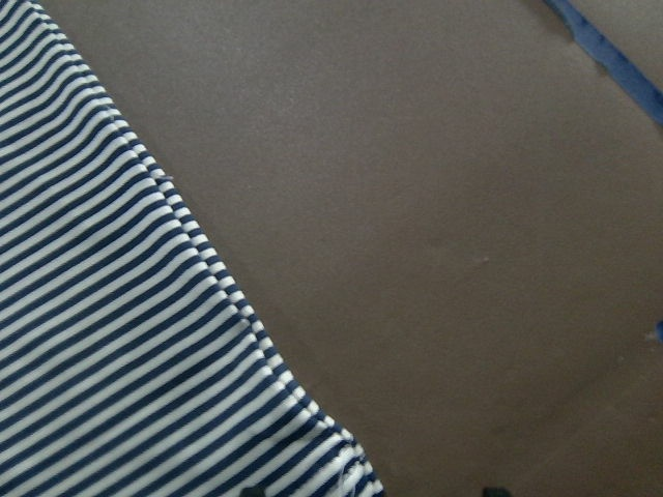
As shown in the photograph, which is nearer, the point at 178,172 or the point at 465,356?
the point at 465,356

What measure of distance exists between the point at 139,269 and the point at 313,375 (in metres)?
0.072

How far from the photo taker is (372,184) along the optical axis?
0.175m

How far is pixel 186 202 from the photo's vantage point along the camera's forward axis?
0.177 metres

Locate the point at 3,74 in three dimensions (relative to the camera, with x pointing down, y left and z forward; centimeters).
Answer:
(-7.1, 13.6, 19.6)

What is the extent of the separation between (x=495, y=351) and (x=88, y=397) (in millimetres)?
136

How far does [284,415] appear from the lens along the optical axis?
0.499ft

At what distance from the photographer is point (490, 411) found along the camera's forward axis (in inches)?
6.08

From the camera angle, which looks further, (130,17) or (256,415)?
(130,17)

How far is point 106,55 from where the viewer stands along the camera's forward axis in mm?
195

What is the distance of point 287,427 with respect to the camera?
0.152m

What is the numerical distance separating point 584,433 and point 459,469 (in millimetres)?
41

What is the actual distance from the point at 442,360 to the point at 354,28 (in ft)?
0.433

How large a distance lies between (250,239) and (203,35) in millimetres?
89

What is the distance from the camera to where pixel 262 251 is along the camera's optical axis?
6.75 inches

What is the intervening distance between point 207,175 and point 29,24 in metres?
0.103

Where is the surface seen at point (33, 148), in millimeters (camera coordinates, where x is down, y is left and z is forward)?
(-39, 117, 187)

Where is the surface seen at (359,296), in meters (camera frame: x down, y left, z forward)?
(0.017, -0.009, 0.166)

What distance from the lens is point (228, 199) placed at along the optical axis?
17.7cm

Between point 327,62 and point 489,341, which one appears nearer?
point 489,341

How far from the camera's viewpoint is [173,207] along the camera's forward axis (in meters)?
0.176
